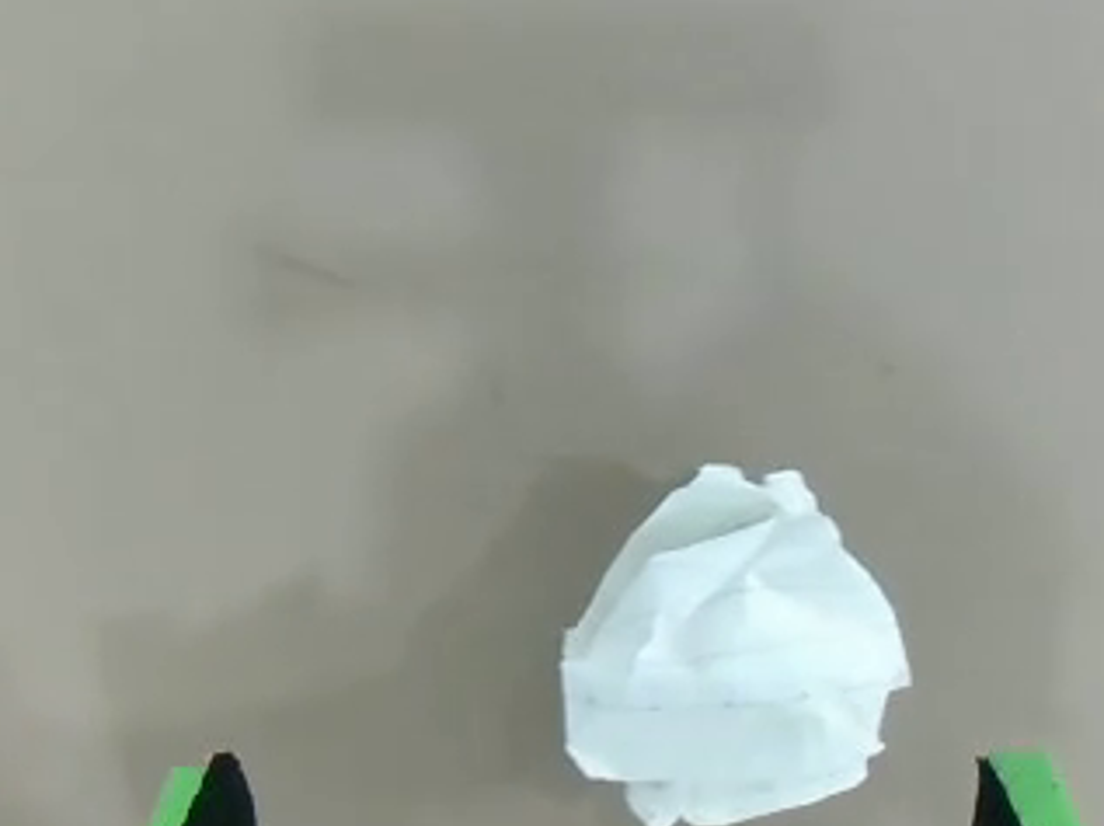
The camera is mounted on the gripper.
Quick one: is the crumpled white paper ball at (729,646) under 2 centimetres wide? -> no
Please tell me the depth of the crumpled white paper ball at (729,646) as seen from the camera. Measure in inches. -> ~6.2 inches
